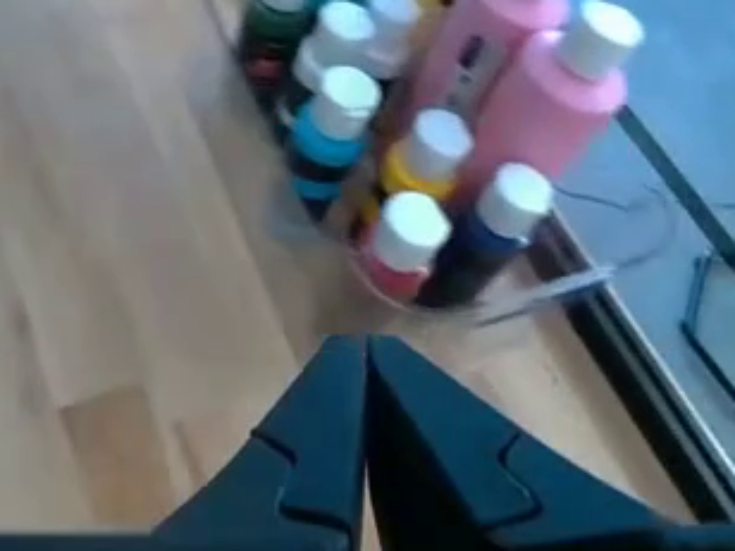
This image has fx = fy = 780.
quick q: pixel 447,480 farther from cam than pixel 368,320? Answer: No.
With pixel 75,342 as zero, what's the depth of pixel 717,373? Tell me briefly. Answer: 130.3 centimeters behind.
pixel 196,141 or pixel 664,101 nearer to camera
Tell me briefly. Answer: Should be pixel 196,141.
Range to pixel 416,249? Tell me briefly. Answer: Roughly 30.9 centimeters.
Tell me how far it is between pixel 75,342 and pixel 717,373. Tell me briefly. Answer: About 155.8 centimeters, straight-line.
Could you tell me how far apart pixel 447,480 and pixel 368,320 really are? Tell me briefly. Answer: Around 33.8 centimeters, point to point.
Could you work out the distance between pixel 416,249 and pixel 196,141? Answer in a sentence. Answer: That's roughly 17.7 centimeters.
